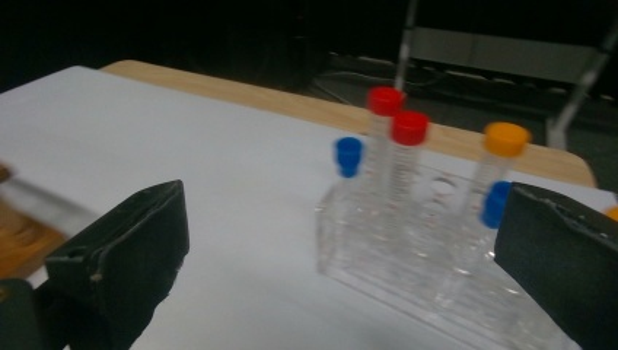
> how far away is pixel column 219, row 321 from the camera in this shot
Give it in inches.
Looks like 8.5 in.
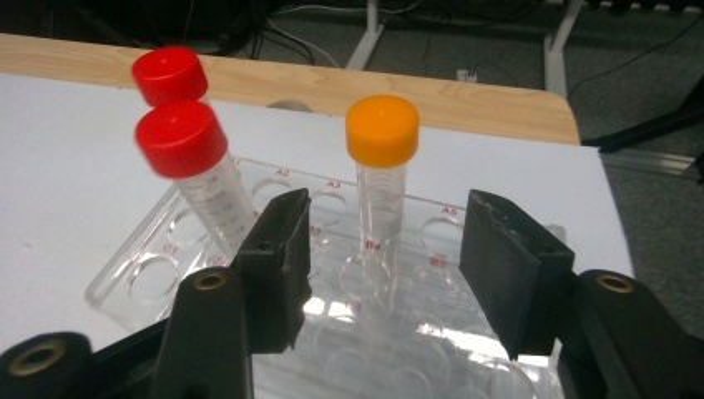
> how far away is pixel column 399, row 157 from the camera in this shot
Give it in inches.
Looks like 4.0 in.
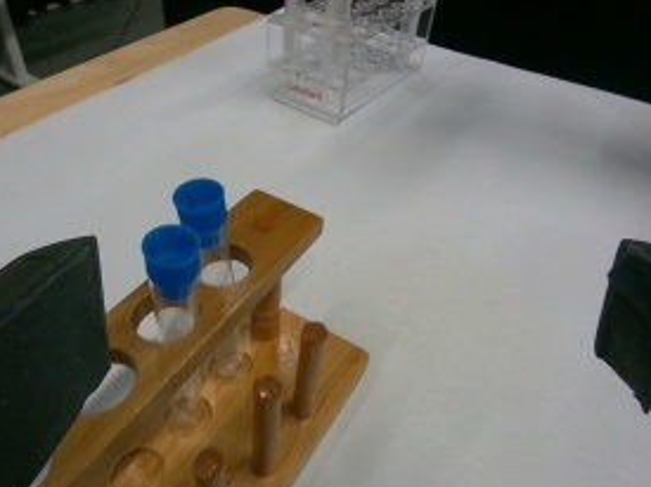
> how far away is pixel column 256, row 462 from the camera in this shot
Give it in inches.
Looks like 7.7 in.
